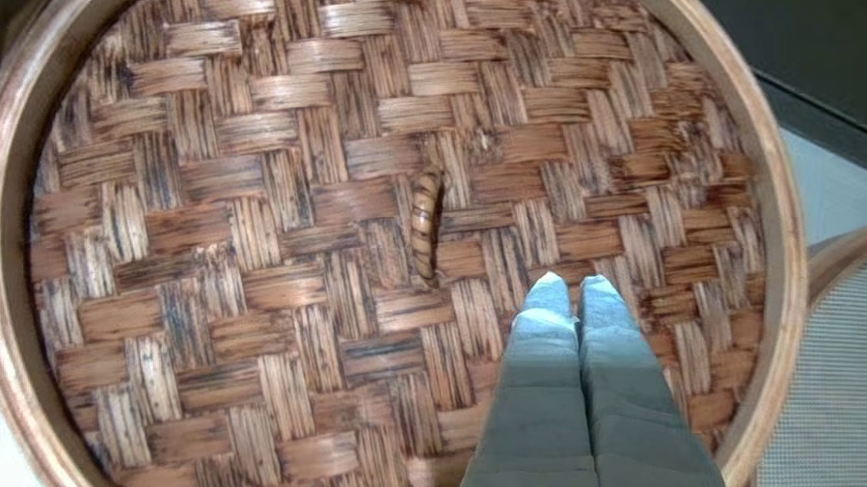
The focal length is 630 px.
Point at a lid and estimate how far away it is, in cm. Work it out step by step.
Position in the image: (285, 260)
Opposite edges: (33, 295), (764, 295)
Apparent size = 764 - 33 = 731 px
Physical size ≈ 24.5 cm
Distance from the camera = focal length × physical size / apparent size = 630 × 24.5 / 731 = 21.1 cm
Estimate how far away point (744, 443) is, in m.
0.217
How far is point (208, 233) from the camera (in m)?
0.192
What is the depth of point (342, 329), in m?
0.194
